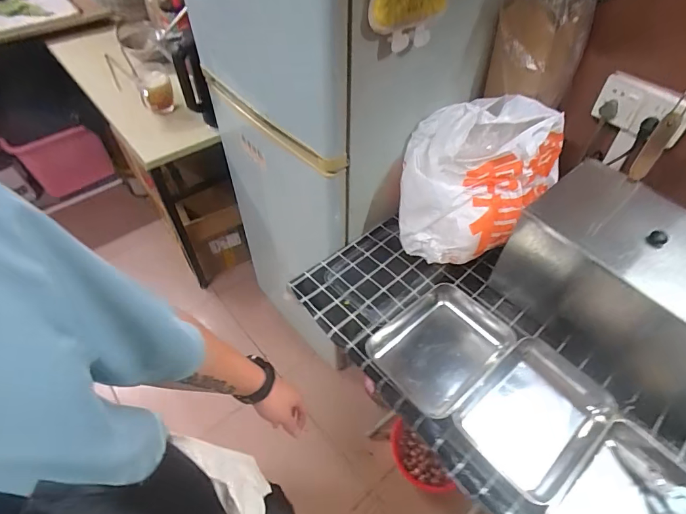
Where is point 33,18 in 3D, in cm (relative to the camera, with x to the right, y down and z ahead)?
(-128.2, -99.4, 172.8)

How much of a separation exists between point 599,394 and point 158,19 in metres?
2.002

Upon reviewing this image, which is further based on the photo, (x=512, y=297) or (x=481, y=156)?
(x=512, y=297)

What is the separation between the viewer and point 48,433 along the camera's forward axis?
0.716ft

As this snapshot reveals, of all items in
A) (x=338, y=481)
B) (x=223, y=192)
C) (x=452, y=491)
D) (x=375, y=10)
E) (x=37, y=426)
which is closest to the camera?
(x=37, y=426)

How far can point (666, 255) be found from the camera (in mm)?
649

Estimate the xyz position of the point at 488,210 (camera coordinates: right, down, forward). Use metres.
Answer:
(0.305, -0.098, 0.835)

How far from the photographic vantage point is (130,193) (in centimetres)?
228.7

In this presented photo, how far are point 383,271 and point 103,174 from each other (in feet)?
6.351

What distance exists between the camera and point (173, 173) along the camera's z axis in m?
1.503

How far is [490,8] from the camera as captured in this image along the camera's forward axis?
0.812m

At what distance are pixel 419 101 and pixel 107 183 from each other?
1897 mm

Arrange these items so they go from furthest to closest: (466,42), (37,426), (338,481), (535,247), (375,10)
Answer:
(338,481), (466,42), (535,247), (375,10), (37,426)

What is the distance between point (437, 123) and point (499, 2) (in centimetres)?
27.3

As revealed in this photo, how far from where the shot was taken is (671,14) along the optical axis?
0.730 metres

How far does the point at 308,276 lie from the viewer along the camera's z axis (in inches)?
37.16

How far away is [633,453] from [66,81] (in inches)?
93.93

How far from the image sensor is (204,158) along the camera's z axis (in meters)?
1.536

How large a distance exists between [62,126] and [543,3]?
85.28 inches

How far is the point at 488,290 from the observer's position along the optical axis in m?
0.915

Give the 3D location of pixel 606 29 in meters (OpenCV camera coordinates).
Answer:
(0.536, -0.461, 0.803)

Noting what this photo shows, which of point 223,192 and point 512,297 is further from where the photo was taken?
point 223,192

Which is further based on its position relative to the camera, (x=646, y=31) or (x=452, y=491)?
(x=452, y=491)
